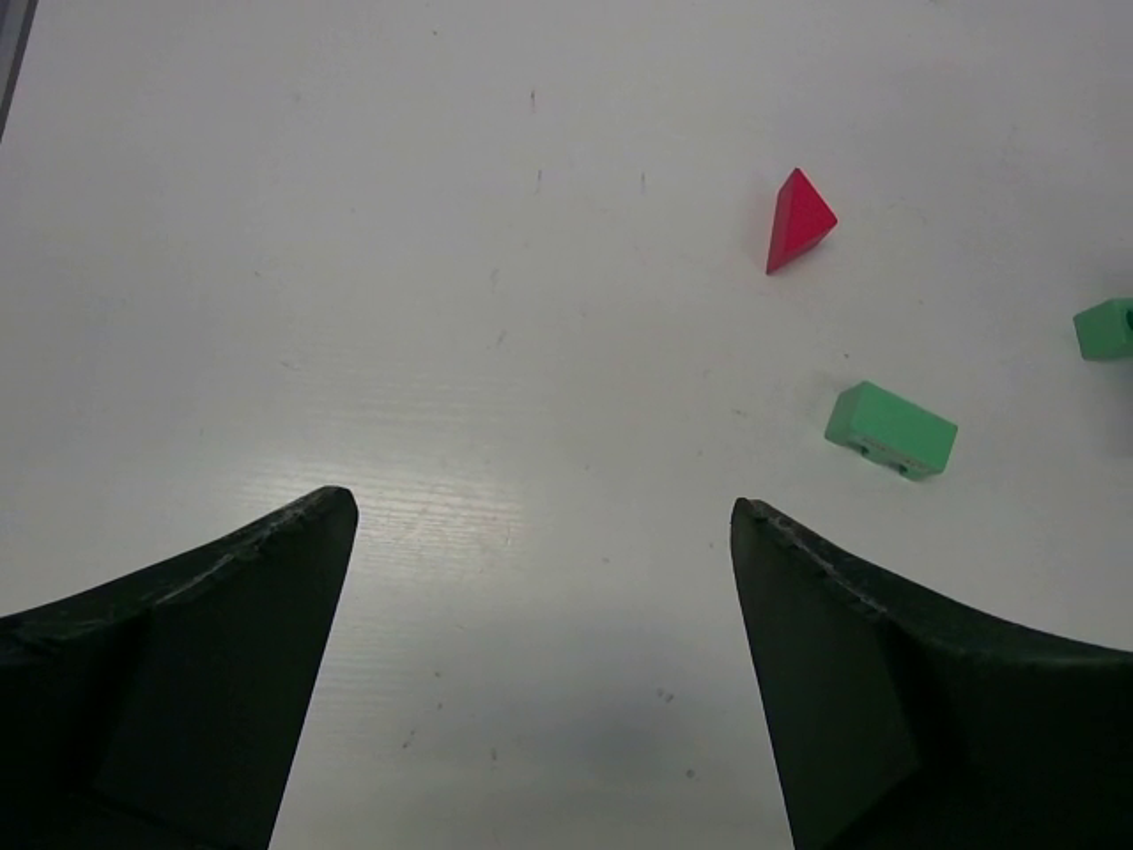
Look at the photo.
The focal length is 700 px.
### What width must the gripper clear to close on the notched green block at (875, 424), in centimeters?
3.8

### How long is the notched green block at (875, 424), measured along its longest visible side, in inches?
2.6

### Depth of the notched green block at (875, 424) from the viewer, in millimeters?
374

